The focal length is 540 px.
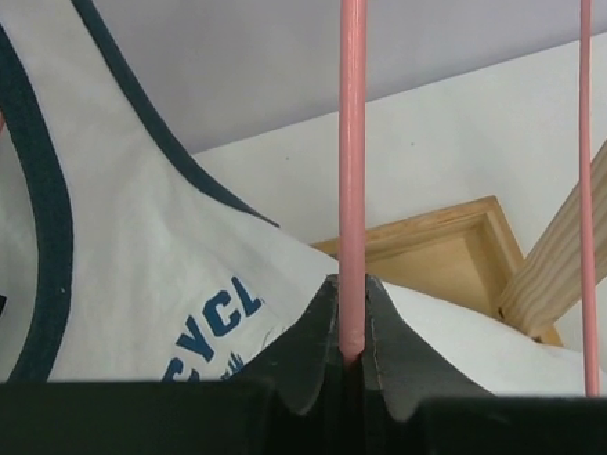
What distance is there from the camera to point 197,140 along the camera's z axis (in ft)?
2.098

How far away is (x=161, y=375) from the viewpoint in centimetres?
27.7

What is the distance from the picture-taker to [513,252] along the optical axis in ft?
1.598

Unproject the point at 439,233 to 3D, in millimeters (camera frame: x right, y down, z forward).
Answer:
(135, 6, 530)

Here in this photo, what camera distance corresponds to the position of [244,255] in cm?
34.4

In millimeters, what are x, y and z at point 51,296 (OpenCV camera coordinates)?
(-101, 28, 226)

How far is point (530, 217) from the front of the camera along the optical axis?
0.556 metres

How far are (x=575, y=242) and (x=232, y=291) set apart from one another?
210 millimetres

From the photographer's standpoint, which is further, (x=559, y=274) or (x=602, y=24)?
(x=602, y=24)

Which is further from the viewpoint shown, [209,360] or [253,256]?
[253,256]

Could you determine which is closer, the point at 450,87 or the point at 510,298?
the point at 510,298

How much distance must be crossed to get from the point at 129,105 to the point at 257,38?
294mm

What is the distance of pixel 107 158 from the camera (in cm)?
25.7

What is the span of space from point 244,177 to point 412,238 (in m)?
0.209

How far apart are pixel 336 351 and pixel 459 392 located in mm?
27

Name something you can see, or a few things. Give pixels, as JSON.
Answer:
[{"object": "hanger", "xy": [353, 94]}]

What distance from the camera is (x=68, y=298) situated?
0.234m

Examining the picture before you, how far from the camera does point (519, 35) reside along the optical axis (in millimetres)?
631
